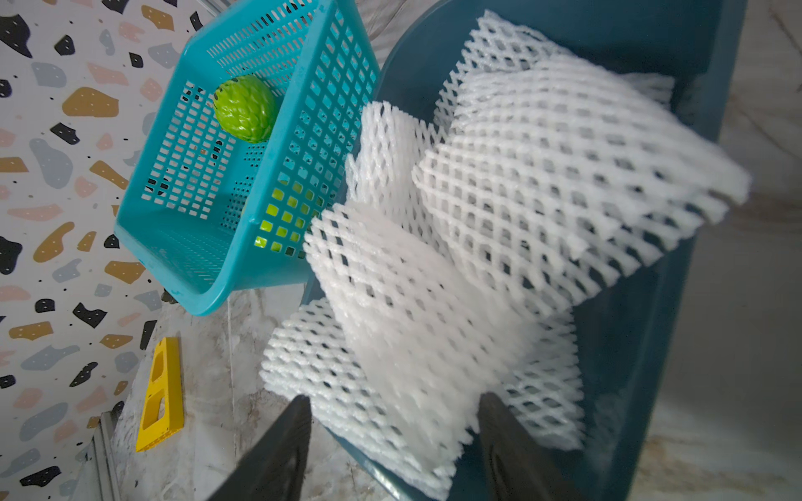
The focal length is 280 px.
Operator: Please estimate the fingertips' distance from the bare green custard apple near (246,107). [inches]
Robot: 14.4 in.
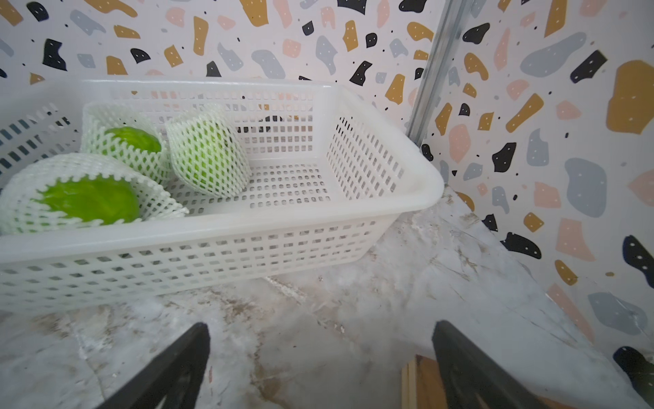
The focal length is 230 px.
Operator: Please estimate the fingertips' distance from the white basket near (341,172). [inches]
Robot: 9.0 in.
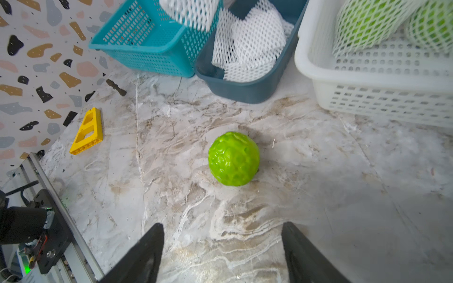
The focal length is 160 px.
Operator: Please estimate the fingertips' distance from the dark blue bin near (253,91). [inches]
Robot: 8.3 in.
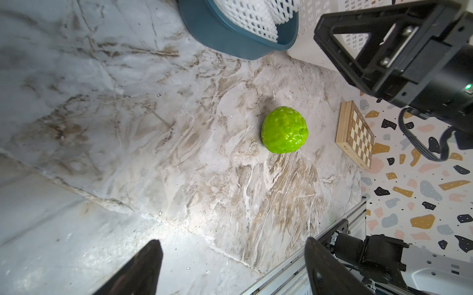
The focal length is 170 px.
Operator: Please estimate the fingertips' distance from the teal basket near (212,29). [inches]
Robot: 7.9 in.
